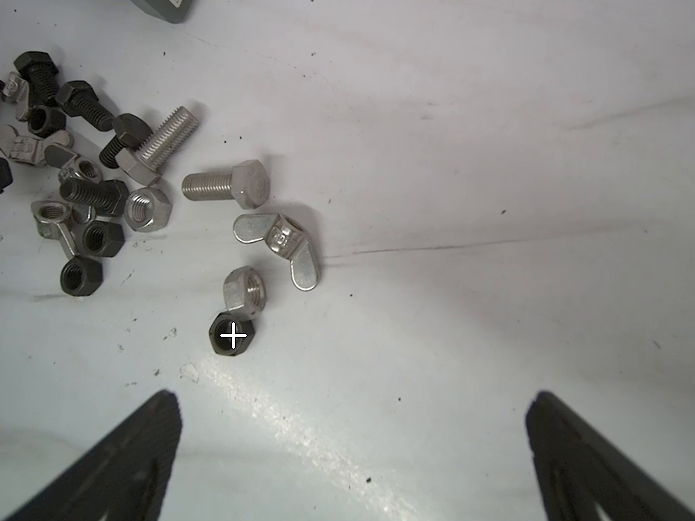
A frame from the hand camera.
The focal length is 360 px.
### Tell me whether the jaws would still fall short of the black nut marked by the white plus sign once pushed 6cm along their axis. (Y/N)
Y

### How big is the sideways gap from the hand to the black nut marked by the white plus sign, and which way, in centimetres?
6.6cm left

